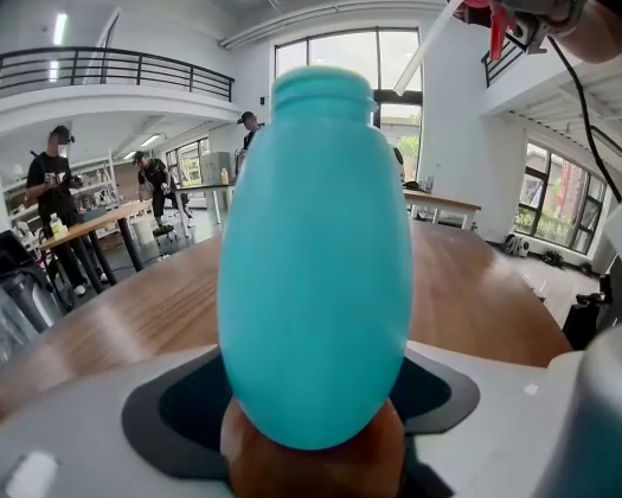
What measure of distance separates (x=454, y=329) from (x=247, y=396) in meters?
0.185

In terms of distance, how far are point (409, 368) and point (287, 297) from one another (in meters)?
0.073

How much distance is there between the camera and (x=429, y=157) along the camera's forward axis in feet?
9.791

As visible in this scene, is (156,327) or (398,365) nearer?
(398,365)

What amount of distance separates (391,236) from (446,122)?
4361 millimetres

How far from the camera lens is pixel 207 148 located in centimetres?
471.3

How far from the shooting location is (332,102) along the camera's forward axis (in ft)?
0.209

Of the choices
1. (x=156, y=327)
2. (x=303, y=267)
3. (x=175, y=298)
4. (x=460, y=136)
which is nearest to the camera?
(x=303, y=267)

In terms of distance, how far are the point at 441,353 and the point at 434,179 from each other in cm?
414.0

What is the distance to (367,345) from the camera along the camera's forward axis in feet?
0.206

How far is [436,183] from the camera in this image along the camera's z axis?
309.9 cm

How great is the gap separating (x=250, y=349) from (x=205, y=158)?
18.975 ft

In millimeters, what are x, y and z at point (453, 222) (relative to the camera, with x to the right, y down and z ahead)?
(2613, -515, 2792)

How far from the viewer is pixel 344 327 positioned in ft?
0.200

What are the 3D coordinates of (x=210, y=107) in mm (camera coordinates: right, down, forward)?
(-2284, -3272, 3185)

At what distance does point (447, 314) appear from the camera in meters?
0.155

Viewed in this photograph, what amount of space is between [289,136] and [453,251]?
36.6 centimetres

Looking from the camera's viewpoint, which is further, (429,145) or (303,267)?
(429,145)

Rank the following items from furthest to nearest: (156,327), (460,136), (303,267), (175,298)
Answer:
(460,136), (175,298), (156,327), (303,267)

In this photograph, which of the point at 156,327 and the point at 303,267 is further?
the point at 156,327

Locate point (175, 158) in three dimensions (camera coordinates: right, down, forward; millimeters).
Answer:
(-4683, -3214, 5024)

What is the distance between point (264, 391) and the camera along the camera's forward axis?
0.066 metres

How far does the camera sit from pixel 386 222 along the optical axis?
0.214 feet
